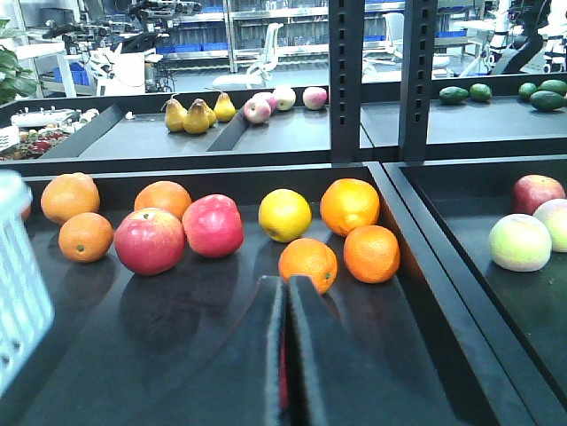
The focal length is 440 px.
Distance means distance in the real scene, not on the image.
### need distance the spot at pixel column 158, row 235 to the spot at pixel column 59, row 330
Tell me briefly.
My estimate is 15.9 cm.

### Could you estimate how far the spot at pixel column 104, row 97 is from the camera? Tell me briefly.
Roughly 153.7 cm from the viewpoint.

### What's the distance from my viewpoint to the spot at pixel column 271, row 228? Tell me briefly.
66.0 cm, roughly.

